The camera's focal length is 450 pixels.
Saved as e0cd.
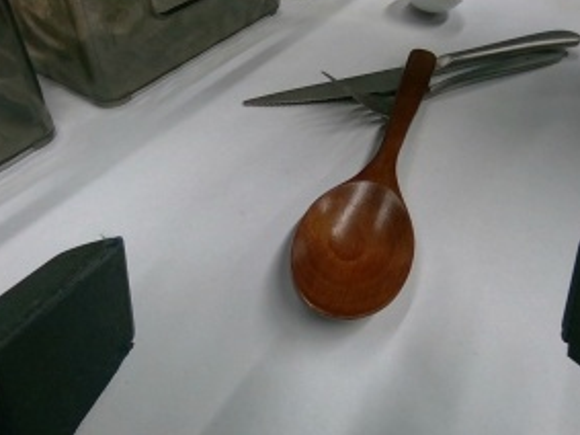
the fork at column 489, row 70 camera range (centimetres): 25.9
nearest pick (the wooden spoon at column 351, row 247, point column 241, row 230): wooden spoon at column 351, row 247
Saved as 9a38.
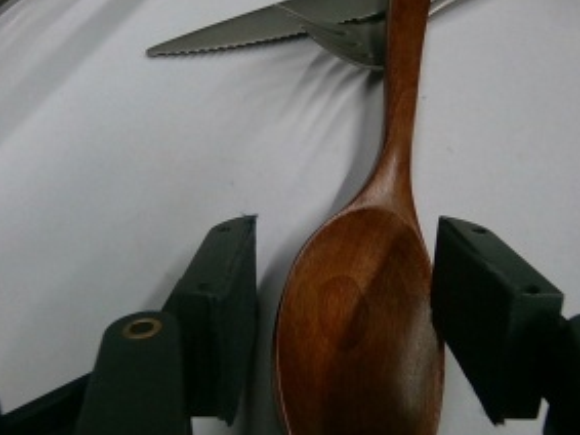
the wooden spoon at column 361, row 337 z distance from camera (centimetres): 8.4
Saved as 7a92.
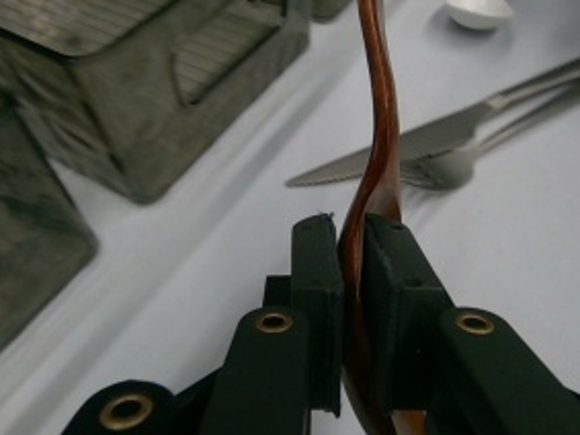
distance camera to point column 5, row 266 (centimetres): 15.3
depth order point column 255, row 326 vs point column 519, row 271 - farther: point column 519, row 271
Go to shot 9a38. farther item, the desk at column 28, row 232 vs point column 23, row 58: point column 23, row 58
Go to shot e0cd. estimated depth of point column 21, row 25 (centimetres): 20.6
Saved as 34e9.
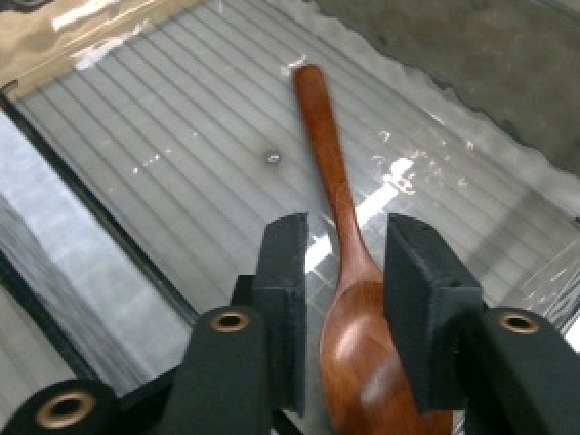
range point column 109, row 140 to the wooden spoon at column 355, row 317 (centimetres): 14.2
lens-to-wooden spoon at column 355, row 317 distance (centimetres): 15.4
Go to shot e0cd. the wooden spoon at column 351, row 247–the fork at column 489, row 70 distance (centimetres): 17.8
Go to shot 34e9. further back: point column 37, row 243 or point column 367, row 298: point column 37, row 243
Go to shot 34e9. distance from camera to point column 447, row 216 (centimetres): 19.1
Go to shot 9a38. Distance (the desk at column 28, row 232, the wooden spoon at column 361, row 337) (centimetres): 8.5
